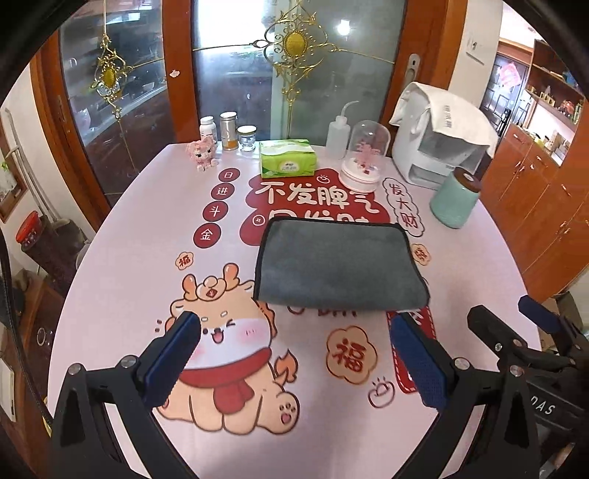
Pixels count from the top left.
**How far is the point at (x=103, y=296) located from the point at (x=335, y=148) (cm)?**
The distance is about 68.4 cm.

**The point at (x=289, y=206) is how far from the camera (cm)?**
Approximately 48.4 cm.

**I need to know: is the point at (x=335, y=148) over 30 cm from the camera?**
yep

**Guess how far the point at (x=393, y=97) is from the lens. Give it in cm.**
About 53.4 cm from the camera.

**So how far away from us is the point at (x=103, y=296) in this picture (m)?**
Around 0.314 m.

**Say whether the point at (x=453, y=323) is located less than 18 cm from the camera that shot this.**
nope

